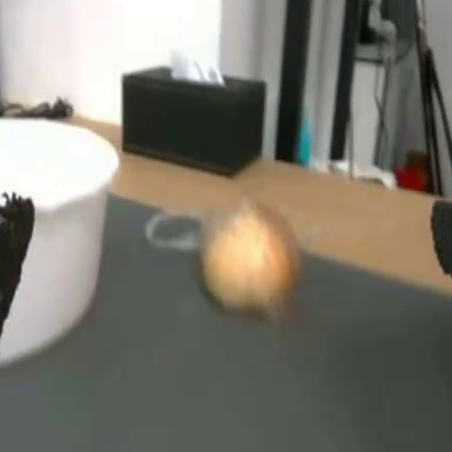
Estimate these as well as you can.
| the tissue box measured length (cm) | 22.6 |
| the tissue box camera range (cm) | 72.1 |
